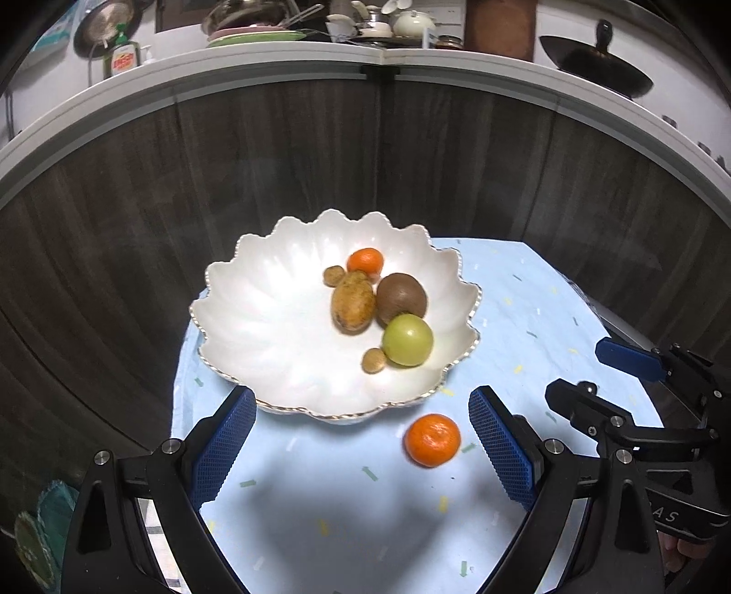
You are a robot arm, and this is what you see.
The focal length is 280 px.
Q1. Now find how far the loose mandarin at pixel (432, 440) is from the spot at (499, 162).
A1. 49.0 cm.

Q2. How far do you reckon the spot at (600, 350) is from the scalloped bowl at pixel (255, 293)?
A2. 34.2 cm.

Q3. Say the depth of the scalloped bowl at pixel (255, 293).
A3. 31.5 cm.

Q4. Please compare the loose mandarin at pixel (432, 440) and the spot at (138, 225) and say which is nearer to the camera.
A4. The loose mandarin at pixel (432, 440).

Q5. how much further back is the spot at (499, 162) compared to the spot at (465, 293)
A5. 15.6 cm.

Q6. In this picture, how far from the camera is the spot at (600, 350)?
A6. 14.0 cm.

